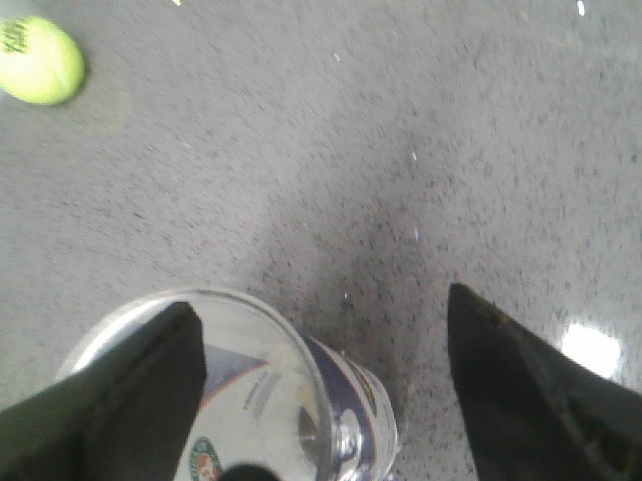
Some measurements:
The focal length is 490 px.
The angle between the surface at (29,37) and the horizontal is 31°.
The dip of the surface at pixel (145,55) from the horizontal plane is 0°.
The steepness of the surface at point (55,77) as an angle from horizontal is 79°.
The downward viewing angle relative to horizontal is 70°.
